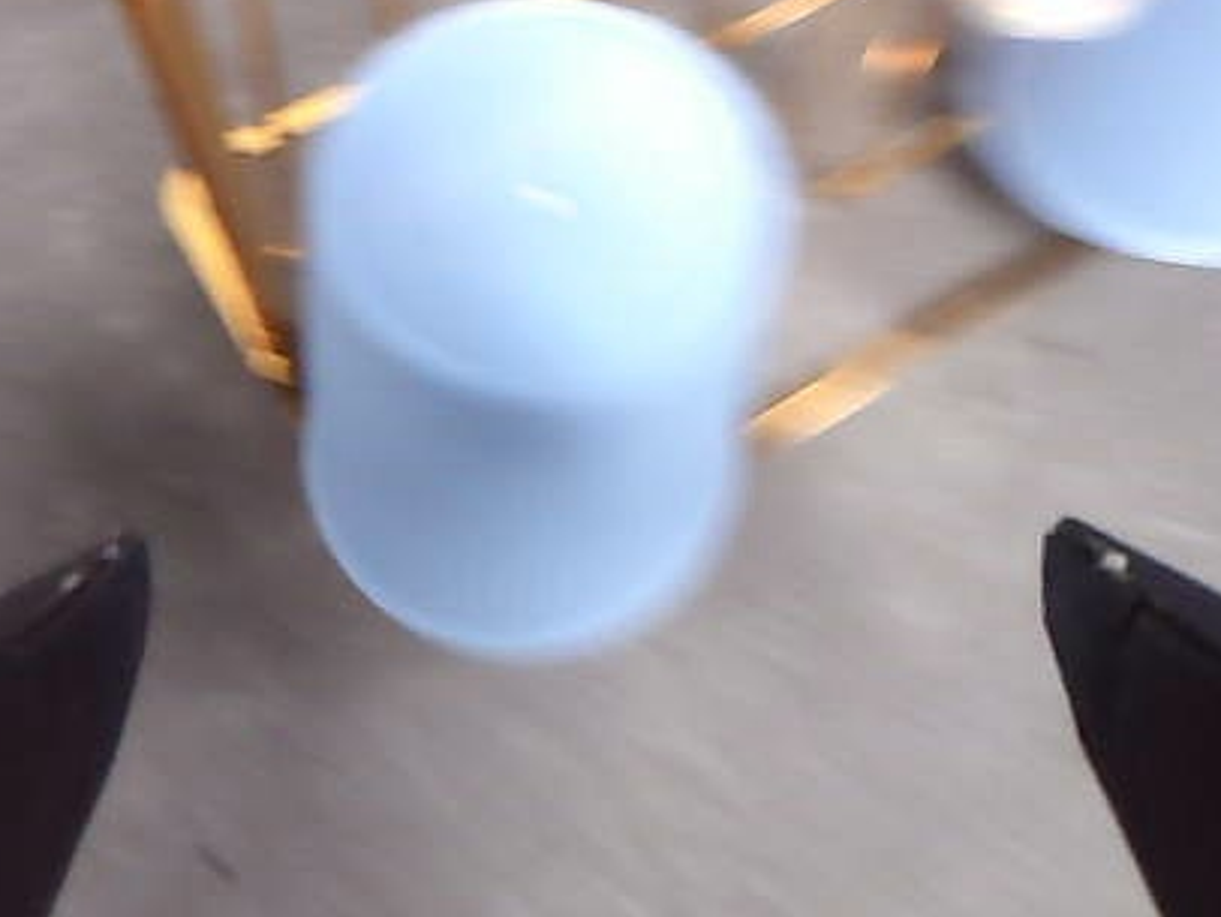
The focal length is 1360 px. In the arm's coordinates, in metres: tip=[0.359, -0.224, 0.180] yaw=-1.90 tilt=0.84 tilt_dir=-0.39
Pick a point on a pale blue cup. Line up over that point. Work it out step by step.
Pale blue cup: at (554, 196)
Going straight down, the gripper lands at: (550, 805)
Error right in the picture ≈ -0.004 m
Error up in the picture ≈ 0.054 m
Picture right, in the arm's axes = (cos(yaw), sin(yaw)) = (cos(-1.90), sin(-1.90)) = (-0.323, -0.946)
Picture up, in the arm's axes = (-sin(yaw), cos(yaw)) = (0.946, -0.323)
Move = error right × picture right + error up × picture up = -0.004 × (-0.323, -0.946) + 0.054 × (0.946, -0.323) = (0.052, -0.014) m
Goal = tip + move = (0.359, -0.224) + (0.052, -0.014) = (0.411, -0.238) m
Length of the move = √(0.052² + (-0.014)²) = 0.054 m
Already lined up (within 0.02 m)? 0.054 ≥ 0.02, so no
